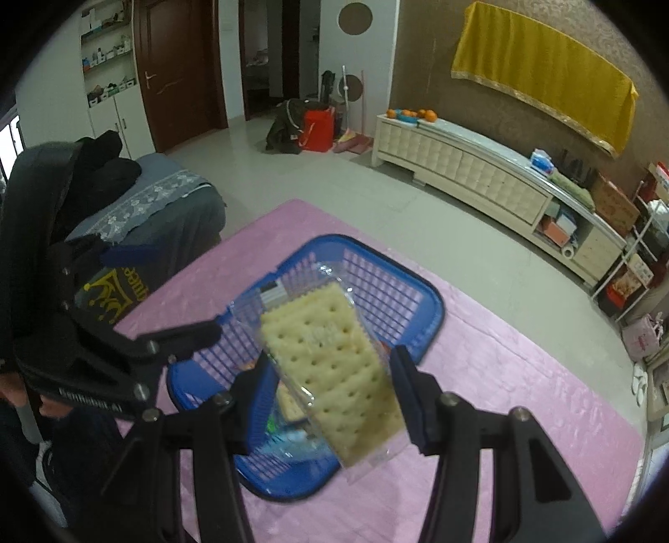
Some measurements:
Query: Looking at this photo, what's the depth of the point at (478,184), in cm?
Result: ~121.4 cm
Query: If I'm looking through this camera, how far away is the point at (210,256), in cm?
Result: ~45.6 cm
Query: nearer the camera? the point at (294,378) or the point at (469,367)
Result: the point at (294,378)
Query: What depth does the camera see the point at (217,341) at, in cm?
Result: ~13.5 cm
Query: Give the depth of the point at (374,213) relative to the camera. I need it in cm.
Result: ~128.1 cm
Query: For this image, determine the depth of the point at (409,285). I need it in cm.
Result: ~27.8 cm
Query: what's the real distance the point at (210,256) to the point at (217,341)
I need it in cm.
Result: ~37.6 cm
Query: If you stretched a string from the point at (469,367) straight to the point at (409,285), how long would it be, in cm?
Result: ~18.2 cm
